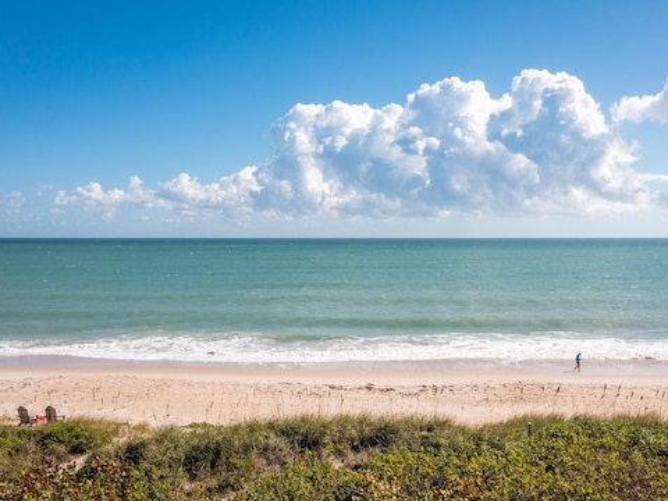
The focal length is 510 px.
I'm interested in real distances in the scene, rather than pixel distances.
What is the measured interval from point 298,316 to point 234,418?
20149 millimetres

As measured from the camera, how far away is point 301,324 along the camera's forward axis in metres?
32.5

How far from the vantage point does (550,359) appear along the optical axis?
23887 millimetres

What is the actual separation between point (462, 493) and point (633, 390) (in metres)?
14.9

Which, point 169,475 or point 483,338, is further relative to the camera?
point 483,338

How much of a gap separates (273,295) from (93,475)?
123 feet

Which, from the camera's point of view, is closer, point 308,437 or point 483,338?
point 308,437

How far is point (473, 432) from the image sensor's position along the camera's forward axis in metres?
10.4

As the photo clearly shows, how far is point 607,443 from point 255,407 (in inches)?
439

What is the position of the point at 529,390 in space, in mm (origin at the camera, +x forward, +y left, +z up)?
(18272, -7215, -5175)

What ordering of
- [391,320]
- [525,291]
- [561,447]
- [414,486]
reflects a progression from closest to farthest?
[414,486] → [561,447] → [391,320] → [525,291]

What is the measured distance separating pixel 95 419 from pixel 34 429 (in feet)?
7.26

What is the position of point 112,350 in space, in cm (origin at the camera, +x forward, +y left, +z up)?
(2715, 1143, -518)

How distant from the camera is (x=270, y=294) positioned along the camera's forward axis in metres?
46.5

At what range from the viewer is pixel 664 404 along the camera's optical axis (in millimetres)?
16415

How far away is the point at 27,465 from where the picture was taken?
9.61m

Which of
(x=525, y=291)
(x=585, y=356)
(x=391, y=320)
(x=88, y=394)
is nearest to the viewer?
(x=88, y=394)

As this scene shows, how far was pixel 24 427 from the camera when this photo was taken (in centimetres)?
1198

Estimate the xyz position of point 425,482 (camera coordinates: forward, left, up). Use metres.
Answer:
(7.16, -1.30, -3.31)

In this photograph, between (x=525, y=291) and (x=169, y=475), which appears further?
(x=525, y=291)

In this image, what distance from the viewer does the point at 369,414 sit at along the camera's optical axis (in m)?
13.0

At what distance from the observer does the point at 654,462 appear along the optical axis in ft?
24.8

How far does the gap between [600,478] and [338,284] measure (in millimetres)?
48296
